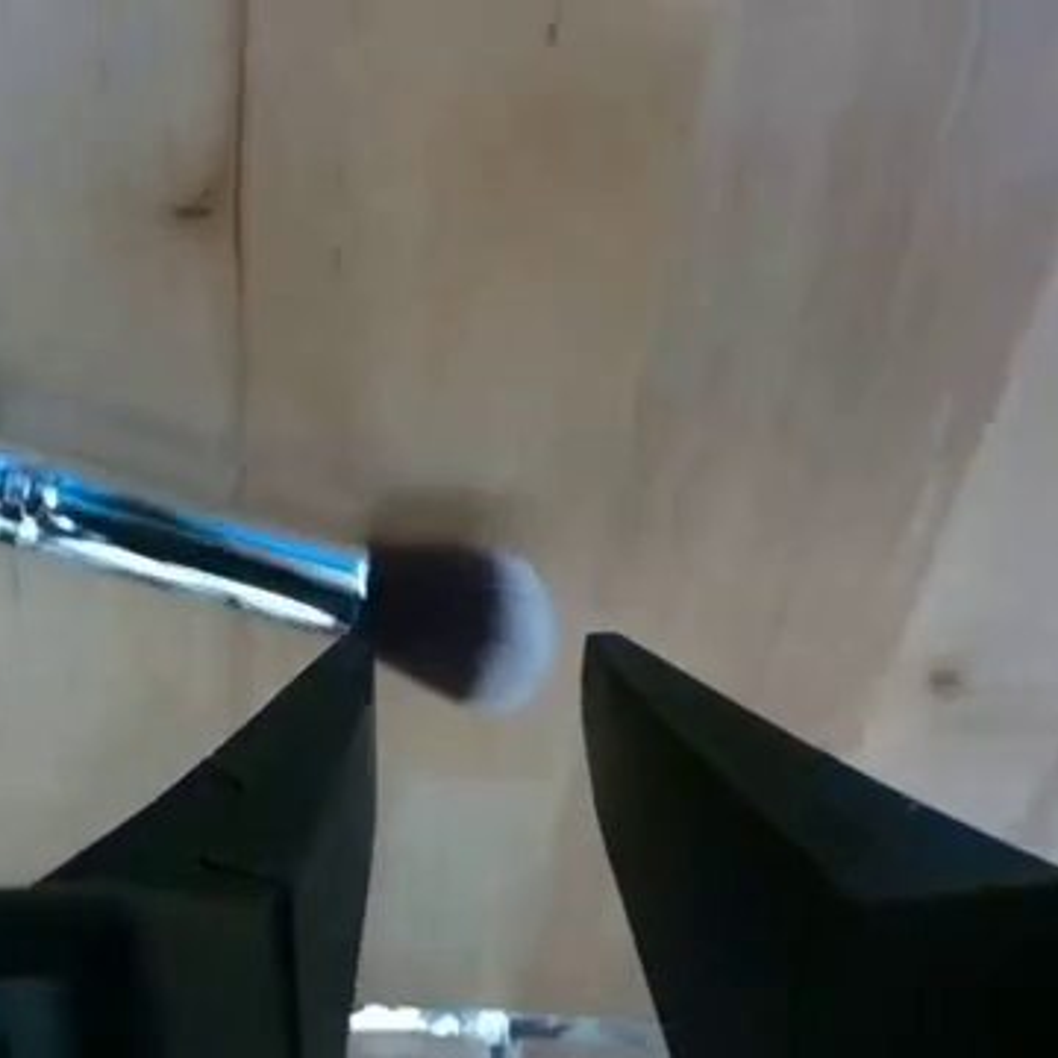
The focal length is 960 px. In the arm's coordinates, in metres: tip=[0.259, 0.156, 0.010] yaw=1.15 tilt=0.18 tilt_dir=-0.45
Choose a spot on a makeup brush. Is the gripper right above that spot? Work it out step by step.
Makeup brush: pixel (442, 601)
Going straight down, the gripper lands at: (491, 624)
Gap right in the image: about -0.007 m
Gap up in the image: about 0.003 m
Image right, in the arm's axes = (cos(yaw), sin(yaw)) = (cos(1.15), sin(1.15)) = (0.408, 0.913)
Image up, in the arm's axes = (-sin(yaw), cos(yaw)) = (-0.913, 0.408)
Move = gap right * image right + gap up * image up = -0.007 * (0.408, 0.913) + 0.003 * (-0.913, 0.408) = (-0.006, -0.005) m
Target = tip + move = (0.259, 0.156) + (-0.006, -0.005) = (0.253, 0.151) m
Length of the move = sqrt((-0.006)^2 + (-0.005)^2) = 0.008 m
Lined up (within 0.02 m)? 0.008 < 0.02, so yes
